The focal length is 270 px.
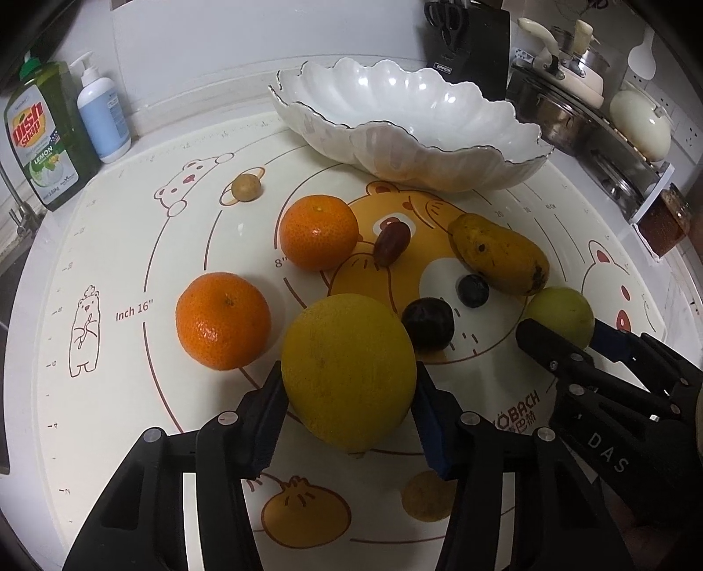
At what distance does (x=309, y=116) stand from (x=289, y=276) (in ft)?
0.352

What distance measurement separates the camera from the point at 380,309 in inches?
3.93

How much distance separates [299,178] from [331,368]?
180 mm

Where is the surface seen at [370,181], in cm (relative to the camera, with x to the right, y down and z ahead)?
(1.9, -10.1, 21.6)

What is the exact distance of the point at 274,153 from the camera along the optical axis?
231 mm

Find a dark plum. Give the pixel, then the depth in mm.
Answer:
[429, 324], 131 mm

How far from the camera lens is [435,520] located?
8.7 centimetres

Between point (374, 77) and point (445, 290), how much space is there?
31.4 cm

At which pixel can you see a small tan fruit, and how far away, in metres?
(247, 188), 0.181 metres

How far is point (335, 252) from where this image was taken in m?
0.148

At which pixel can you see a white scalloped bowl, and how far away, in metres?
(440, 163), 0.148 metres

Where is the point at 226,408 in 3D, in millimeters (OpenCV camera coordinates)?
(-62, 56, 120)

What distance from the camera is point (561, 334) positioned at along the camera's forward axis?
0.119m

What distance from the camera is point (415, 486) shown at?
0.096 m

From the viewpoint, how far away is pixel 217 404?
121 millimetres

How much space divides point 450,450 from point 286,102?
27.7cm

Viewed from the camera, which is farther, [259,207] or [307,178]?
[307,178]

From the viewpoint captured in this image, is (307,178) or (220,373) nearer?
(220,373)

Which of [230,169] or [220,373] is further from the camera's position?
[230,169]

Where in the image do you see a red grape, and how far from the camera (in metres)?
[392, 243], 0.162 metres

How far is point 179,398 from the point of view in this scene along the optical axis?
11.9 cm

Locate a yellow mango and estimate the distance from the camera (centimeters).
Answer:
(499, 253), 14.2 centimeters

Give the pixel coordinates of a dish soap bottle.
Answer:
(42, 136)
